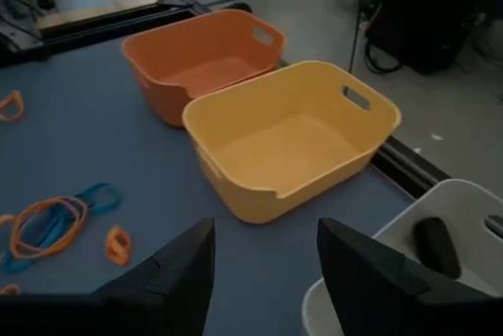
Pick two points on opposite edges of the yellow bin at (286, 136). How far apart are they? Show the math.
Actual span ≈ 15.1 cm
Edge pixels: (264, 75), (327, 189)
Span in pixels = √((327 - 264)² + (189 - 75)²) = 130 px
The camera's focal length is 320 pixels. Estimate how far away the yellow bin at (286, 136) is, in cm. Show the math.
Distance from the camera = focal length · actual span / span in pixels = 320 · 15.1 / 130 = 37.2 cm
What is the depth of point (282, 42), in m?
0.433
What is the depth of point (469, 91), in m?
1.943
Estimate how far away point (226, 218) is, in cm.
33.2
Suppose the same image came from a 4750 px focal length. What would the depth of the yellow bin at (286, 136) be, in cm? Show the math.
Distance from the camera = focal length · actual span / span in pixels = 4750 · 15.1 / 130 = 551.7 cm
